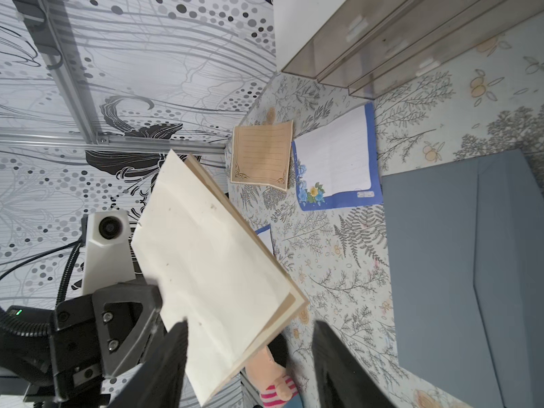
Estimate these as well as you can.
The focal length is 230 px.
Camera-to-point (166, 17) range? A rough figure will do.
About 382 mm.
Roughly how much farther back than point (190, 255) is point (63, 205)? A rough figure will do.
About 434 mm.
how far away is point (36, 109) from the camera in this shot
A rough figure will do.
About 509 mm.
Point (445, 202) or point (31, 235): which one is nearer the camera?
Point (445, 202).
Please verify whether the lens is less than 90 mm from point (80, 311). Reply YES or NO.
NO.
